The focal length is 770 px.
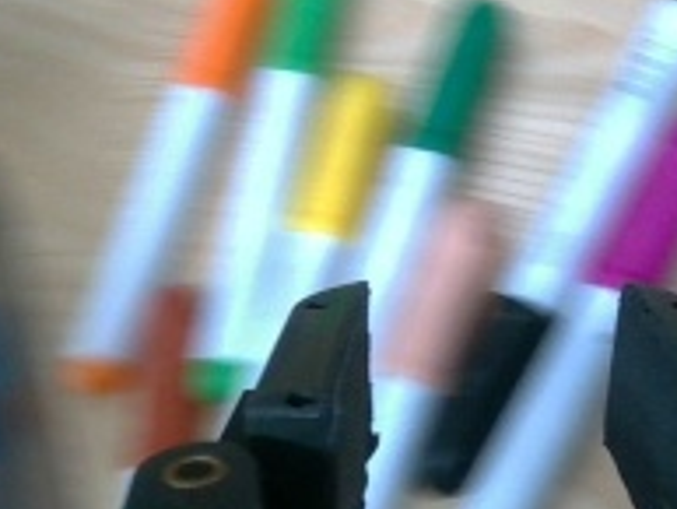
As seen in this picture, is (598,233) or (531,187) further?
(531,187)

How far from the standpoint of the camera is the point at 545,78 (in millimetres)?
199

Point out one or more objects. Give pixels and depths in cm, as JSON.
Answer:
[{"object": "black-capped marker", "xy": [587, 226], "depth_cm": 16.7}]

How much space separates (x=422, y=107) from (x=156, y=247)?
0.082 meters

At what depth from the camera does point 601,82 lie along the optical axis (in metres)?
0.193

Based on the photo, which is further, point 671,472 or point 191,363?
point 191,363

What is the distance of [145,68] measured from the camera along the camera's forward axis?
255mm

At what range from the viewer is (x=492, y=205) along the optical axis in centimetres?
19.3

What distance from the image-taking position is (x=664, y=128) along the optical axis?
171mm

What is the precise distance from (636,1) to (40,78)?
0.192m

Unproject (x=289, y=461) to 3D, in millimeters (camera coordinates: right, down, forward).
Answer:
(-5, 21, 75)

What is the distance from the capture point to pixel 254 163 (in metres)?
0.208

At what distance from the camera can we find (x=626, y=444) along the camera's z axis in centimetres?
9.6

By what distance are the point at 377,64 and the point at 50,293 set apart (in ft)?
0.388

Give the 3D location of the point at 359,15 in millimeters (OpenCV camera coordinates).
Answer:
(7, -69, 229)

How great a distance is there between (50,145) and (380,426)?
0.154m

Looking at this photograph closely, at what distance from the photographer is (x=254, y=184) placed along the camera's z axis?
0.675ft

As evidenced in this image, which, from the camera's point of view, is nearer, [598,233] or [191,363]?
[598,233]
